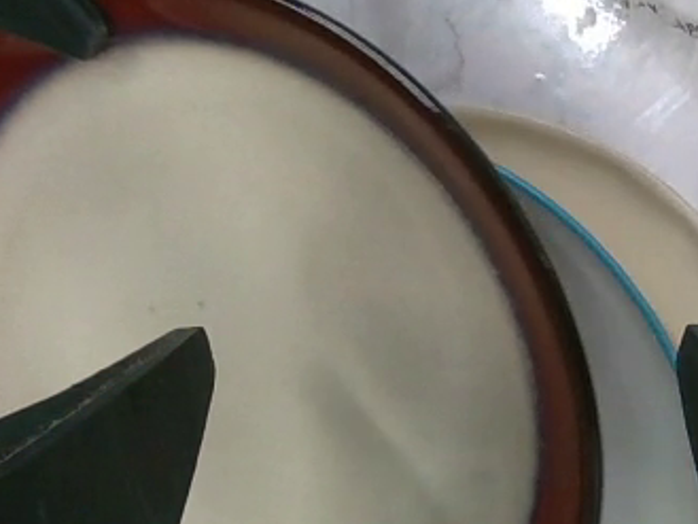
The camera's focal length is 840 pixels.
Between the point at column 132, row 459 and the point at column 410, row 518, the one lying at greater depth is the point at column 410, row 518.
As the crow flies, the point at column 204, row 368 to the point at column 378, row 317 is 5.2 centimeters.
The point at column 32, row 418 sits 11.0 centimeters from the camera.
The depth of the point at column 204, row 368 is 15.3 centimeters.
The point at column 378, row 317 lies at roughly 19.3 centimeters from the camera.
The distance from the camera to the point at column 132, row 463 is 12.2 centimeters.
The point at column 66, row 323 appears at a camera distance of 23.6 centimeters.
